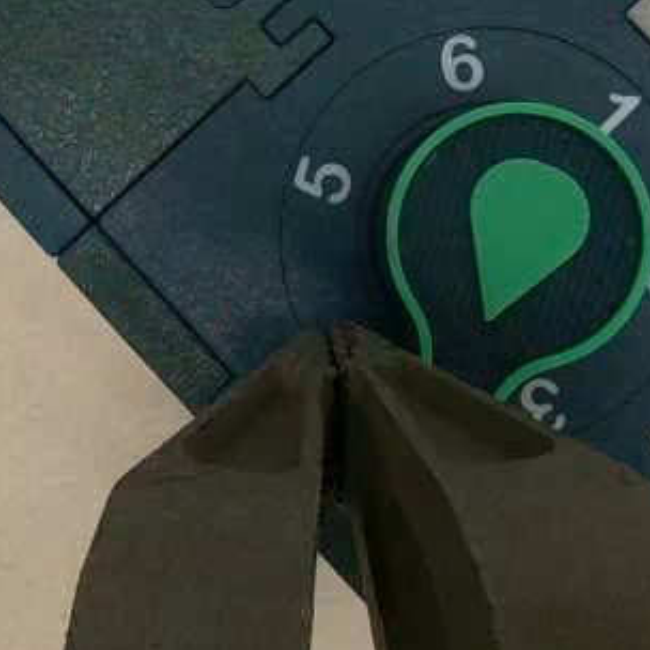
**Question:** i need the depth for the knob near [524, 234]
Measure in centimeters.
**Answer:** It's 13.7 centimeters away.

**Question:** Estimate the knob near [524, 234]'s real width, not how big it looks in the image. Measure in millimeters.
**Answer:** About 41 millimeters, judging by the image.

